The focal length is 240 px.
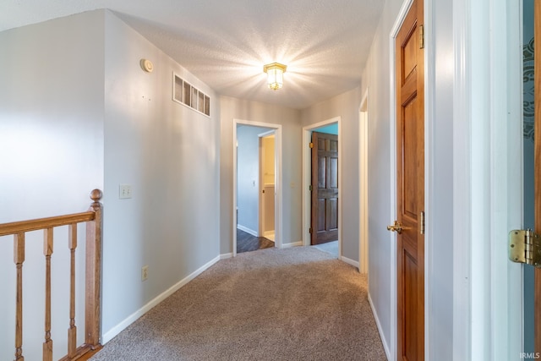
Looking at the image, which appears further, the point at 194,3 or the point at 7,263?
the point at 7,263

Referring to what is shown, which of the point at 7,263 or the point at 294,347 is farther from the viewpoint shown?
the point at 7,263

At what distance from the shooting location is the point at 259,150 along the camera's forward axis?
4.80 metres

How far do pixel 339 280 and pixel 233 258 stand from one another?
5.00 ft

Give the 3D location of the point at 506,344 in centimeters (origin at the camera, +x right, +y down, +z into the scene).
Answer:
(57, 40, 59)

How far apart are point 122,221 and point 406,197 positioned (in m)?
1.95

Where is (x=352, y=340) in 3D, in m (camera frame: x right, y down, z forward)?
(0.57, 1.12, 1.69)

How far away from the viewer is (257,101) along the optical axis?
147 inches

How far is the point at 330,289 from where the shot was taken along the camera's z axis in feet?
8.16

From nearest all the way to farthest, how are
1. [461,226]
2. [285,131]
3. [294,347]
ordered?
[461,226], [294,347], [285,131]

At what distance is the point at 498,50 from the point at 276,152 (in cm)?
346

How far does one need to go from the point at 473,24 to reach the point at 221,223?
325cm

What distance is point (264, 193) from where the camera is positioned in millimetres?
4844

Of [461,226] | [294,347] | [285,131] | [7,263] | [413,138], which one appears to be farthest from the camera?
[285,131]

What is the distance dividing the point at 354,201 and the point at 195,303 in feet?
7.41

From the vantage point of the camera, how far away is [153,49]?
2.18 metres

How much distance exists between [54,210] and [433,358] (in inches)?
93.2

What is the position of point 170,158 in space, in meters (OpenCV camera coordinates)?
(-1.00, -0.22, 2.43)

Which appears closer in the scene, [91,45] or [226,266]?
[91,45]

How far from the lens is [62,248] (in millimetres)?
1739

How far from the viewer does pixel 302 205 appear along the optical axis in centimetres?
417

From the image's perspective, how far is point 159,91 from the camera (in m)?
2.26

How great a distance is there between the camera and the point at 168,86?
2.38 metres
